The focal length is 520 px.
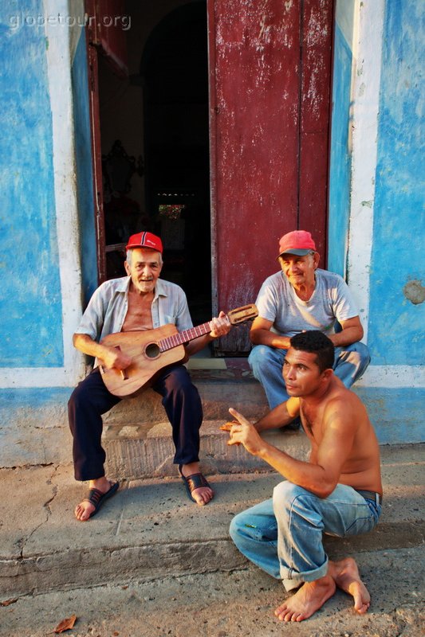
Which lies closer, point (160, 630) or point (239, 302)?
point (160, 630)

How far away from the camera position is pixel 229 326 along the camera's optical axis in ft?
9.65

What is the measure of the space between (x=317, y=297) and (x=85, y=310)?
1.50 meters

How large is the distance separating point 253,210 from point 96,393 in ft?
6.00

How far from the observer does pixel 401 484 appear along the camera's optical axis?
122 inches

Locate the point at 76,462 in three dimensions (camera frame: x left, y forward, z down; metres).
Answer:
(0.76, 2.92, 0.80)

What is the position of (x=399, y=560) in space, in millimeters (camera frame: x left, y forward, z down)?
(-940, 2629, 1219)

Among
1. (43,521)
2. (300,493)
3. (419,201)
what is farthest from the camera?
(419,201)

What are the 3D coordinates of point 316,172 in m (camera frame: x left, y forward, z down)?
(-0.77, 3.87, -1.08)

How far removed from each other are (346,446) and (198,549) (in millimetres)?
967

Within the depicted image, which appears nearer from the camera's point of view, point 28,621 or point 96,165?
point 28,621

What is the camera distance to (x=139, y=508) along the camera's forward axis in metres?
2.90

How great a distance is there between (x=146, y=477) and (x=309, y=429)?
1.22 meters

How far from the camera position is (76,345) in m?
3.26

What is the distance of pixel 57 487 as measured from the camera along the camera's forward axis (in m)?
3.16

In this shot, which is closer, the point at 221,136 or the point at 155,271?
the point at 155,271

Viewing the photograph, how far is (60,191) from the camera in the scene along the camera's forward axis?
339 cm

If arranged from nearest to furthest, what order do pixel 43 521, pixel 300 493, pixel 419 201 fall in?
pixel 300 493 → pixel 43 521 → pixel 419 201

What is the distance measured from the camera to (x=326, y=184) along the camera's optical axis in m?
3.89

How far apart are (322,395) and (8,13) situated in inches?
118

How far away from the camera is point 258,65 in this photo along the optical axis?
12.3 ft

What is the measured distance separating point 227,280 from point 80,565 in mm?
2237

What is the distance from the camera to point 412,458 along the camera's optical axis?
11.3ft
